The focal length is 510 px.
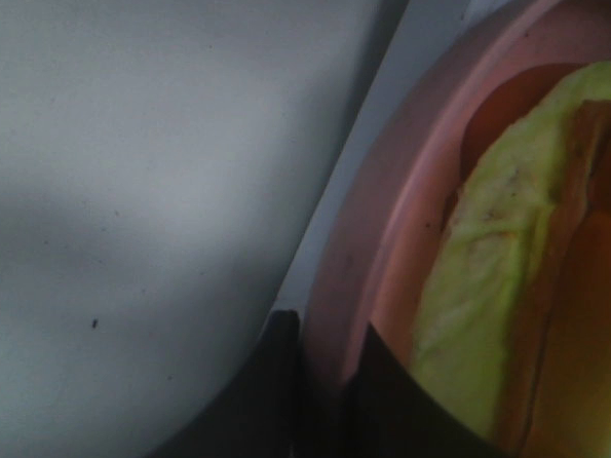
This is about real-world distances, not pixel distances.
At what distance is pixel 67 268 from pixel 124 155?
0.036 m

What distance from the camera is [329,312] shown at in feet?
0.314

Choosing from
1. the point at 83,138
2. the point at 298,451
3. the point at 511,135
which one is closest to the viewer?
the point at 298,451

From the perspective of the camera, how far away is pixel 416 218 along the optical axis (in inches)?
4.80

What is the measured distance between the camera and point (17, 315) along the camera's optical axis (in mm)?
146

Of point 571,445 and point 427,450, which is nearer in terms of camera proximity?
point 427,450

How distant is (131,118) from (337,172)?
0.065 meters

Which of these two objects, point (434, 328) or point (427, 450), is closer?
point (427, 450)

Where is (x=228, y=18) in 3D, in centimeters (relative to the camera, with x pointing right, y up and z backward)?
(-2.4, 6.5, -15.7)

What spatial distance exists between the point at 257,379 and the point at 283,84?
0.113 meters

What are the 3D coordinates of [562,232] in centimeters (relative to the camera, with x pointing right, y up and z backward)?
(6.1, -0.1, -12.1)

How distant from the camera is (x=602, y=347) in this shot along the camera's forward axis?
11.6 cm

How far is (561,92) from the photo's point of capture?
4.78 inches

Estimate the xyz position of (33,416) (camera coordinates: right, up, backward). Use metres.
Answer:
(-0.080, -0.055, -0.154)

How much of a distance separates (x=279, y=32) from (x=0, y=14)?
0.079m

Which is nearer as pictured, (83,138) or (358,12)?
(83,138)

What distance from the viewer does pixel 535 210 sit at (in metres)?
0.122

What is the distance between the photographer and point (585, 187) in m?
0.118

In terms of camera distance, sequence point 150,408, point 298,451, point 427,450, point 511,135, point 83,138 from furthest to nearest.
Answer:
point 150,408, point 83,138, point 511,135, point 298,451, point 427,450

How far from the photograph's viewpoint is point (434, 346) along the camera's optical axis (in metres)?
0.125

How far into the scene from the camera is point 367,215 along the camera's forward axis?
95mm

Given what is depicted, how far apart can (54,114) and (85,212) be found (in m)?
0.028

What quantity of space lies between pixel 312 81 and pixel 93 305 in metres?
0.101
